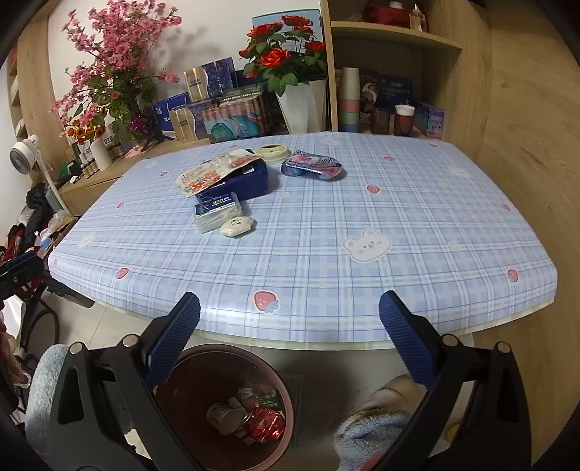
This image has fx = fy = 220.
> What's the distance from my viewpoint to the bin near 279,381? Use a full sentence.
From the viewpoint of this photo, the bin near 279,381 is 298 millimeters away.
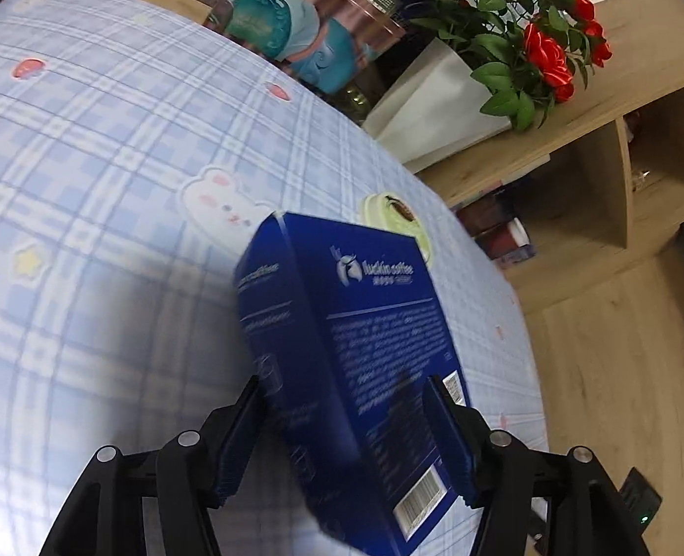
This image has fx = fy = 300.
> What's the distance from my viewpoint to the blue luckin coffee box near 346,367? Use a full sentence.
From the viewpoint of this photo, the blue luckin coffee box near 346,367 is 108 millimeters away.
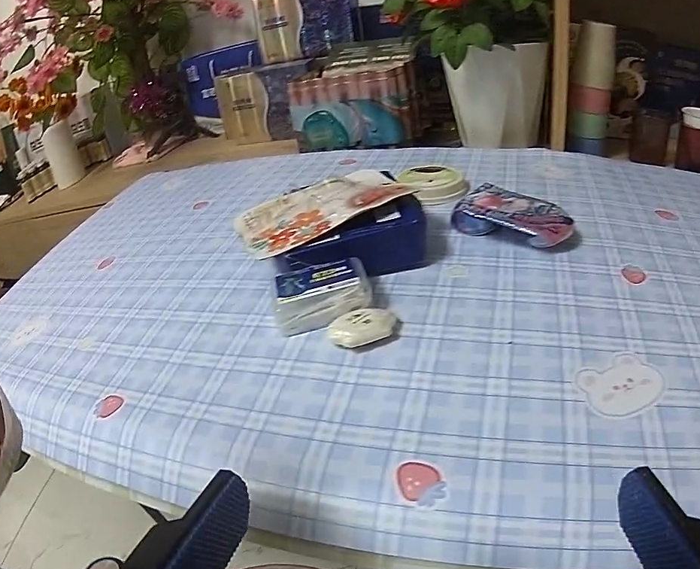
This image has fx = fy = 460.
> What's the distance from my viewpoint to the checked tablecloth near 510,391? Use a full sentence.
From the viewpoint of this photo, the checked tablecloth near 510,391 is 281 millimeters away.
